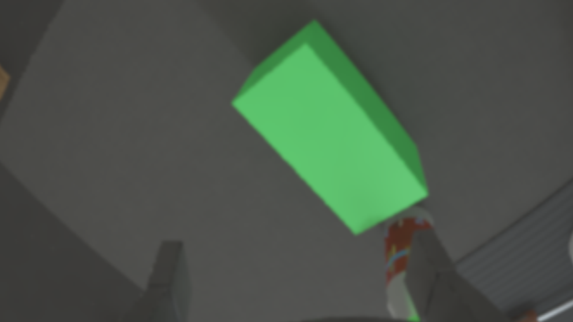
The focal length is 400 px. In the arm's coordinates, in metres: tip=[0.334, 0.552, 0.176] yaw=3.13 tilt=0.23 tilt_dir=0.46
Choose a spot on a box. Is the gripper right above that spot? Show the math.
Box: at (333, 128)
Spot straight below the gripper: (322, 131)
Gap right in the picture ≈ 0.006 m
Gap up in the picture ≈ 0.002 m
Picture right, in the arm's axes = (cos(yaw), sin(yaw)) = (cos(3.13), sin(3.13)) = (-1.000, 0.012)
Picture up, in the arm's axes = (-sin(yaw), cos(yaw)) = (-0.012, -1.000)
Move = gap right * picture right + gap up * picture up = 0.006 * (-1.000, 0.012) + 0.002 * (-0.012, -1.000) = (-0.006, -0.002) m
Goal = tip + move = (0.334, 0.552) + (-0.006, -0.002) = (0.328, 0.550) m
Distance to move = sqrt((-0.006)^2 + (-0.002)^2) = 0.006 m
Lined up (within 0.02 m)? 0.006 < 0.02, so yes
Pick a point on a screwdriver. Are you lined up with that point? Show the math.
Screwdriver: at (530, 319)
Spot straight below the gripper: (322, 131)
Gap right in the picture ≈ 0.236 m
Gap up in the picture ≈ -0.224 m
Picture right, in the arm's axes = (cos(yaw), sin(yaw)) = (cos(3.13), sin(3.13)) = (-1.000, 0.012)
Picture up, in the arm's axes = (-sin(yaw), cos(yaw)) = (-0.012, -1.000)
Move = gap right * picture right + gap up * picture up = 0.236 * (-1.000, 0.012) + (-0.224) * (-0.012, -1.000) = (-0.233, 0.227) m
Goal = tip + move = (0.334, 0.552) + (-0.233, 0.227) = (0.101, 0.779) m
Distance to move = sqrt((-0.233)^2 + 0.227^2) = 0.325 m
Lined up (within 0.02 m)? 0.325 >= 0.02, so no
